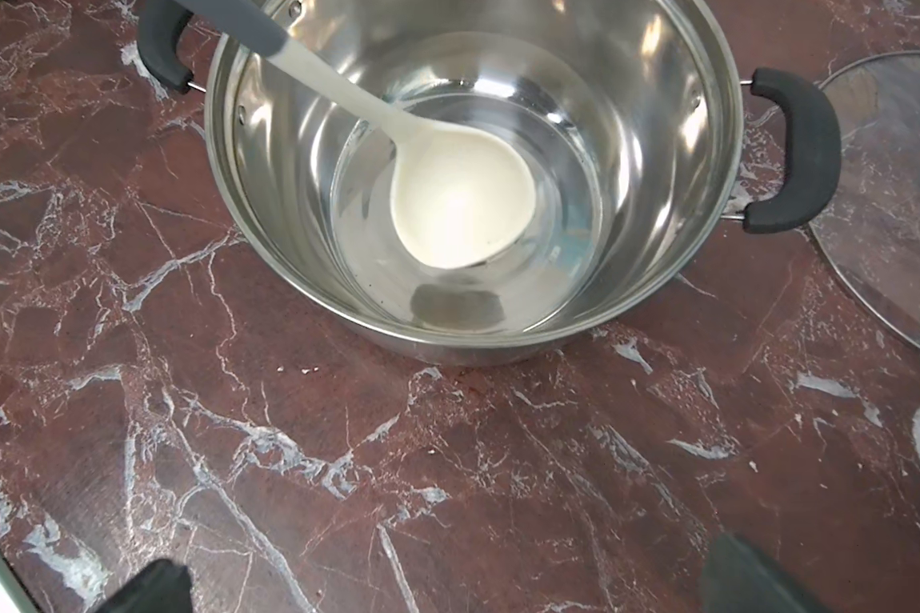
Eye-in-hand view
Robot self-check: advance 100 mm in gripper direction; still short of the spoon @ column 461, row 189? yes
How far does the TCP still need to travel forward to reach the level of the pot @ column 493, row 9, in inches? 12.6 in
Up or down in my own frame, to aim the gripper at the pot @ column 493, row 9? up
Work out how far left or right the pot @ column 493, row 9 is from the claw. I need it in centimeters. right: 2.8 cm
